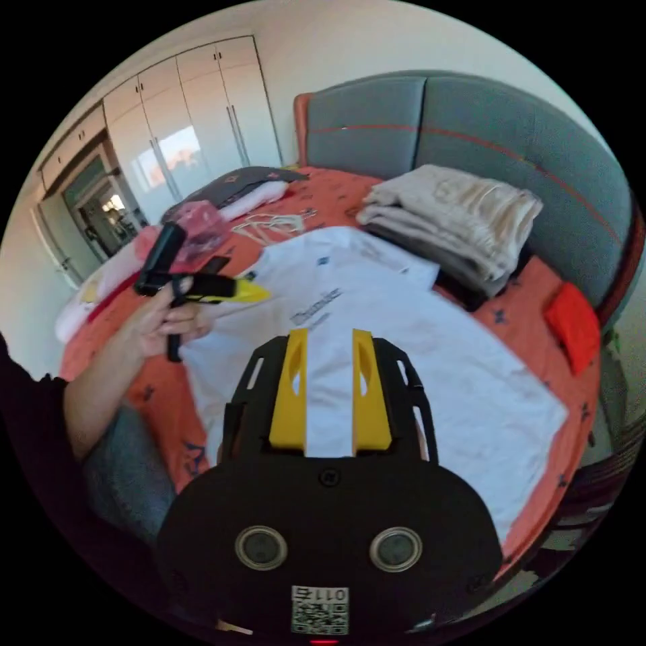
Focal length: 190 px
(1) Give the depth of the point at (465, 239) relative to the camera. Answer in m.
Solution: 0.247 metres
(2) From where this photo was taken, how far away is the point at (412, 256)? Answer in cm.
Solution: 33.6 centimetres
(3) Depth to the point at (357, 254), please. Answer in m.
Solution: 0.361 metres
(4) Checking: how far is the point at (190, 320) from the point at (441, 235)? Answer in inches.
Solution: 16.2 inches
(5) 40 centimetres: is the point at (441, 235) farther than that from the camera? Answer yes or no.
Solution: No
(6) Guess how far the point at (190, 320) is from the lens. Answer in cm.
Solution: 19.4 centimetres
